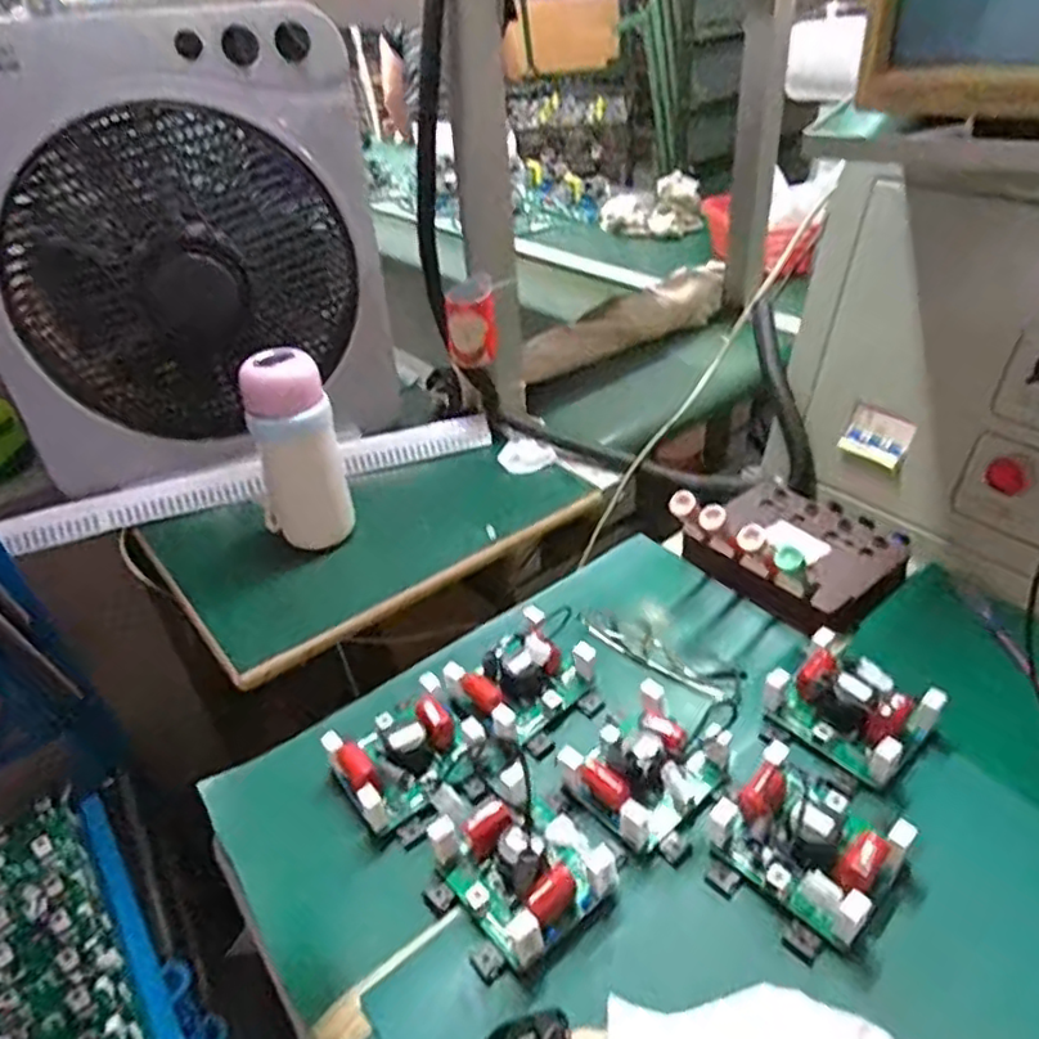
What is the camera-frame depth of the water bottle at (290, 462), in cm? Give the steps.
Edges: (273, 348), (318, 551)
Real size parallel to the image plane ≈ 18.5 cm
Size in pixels = √((318 - 273)² + (551 - 348)²) = 208 px
Focal length ≈ 760 px
Depth = focal length · real size / size in pixels = 760 · 18.5 / 208 = 67.6 cm
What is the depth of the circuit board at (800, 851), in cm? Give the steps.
Edges: (717, 801), (880, 906)
Real size parallel to the image plane ≈ 10.5 cm
Size in pixels = √((880 - 717)² + (906 - 801)²) = 194 px
Depth = focal length · real size / size in pixels = 760 · 10.5 / 194 = 41.1 cm
